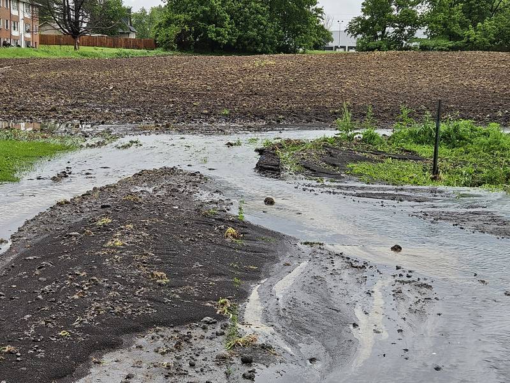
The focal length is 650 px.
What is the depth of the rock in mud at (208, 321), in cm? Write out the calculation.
Endpoints: (201, 319), (217, 322)
Actual size ≈ 15.1 cm
Apparent size = √((217 − 201)² + (322 − 319)²) = 16 px
Distance from the camera = focal length × actual size ÷ apparent size = 650 × 15.1 ÷ 16 = 613.4 cm
